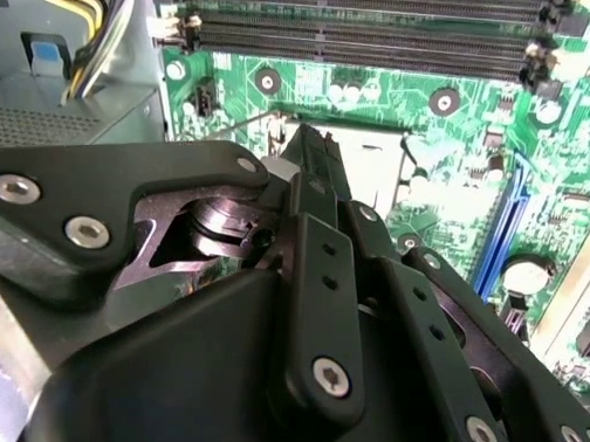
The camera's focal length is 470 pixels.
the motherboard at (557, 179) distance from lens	201 millimeters
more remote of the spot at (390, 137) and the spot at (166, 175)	the spot at (390, 137)
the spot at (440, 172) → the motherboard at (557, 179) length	48 millimeters
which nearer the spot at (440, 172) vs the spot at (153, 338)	the spot at (153, 338)
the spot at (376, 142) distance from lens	205 millimeters
